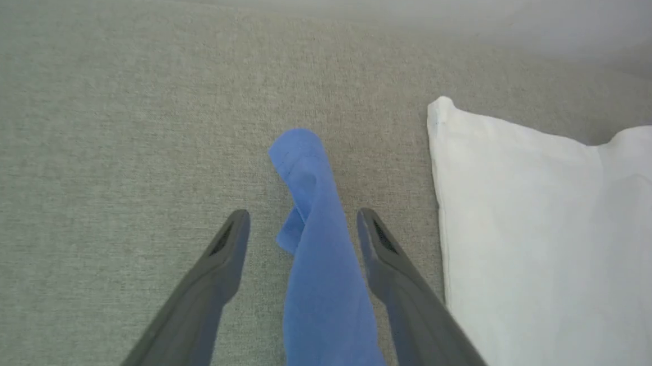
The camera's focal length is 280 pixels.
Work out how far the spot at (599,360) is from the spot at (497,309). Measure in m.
approx 0.086 m
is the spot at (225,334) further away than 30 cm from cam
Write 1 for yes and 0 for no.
0
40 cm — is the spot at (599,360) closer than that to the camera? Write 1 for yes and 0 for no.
1
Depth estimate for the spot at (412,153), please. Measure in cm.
Looks like 19.5 cm.
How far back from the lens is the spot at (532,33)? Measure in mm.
Around 341 mm.
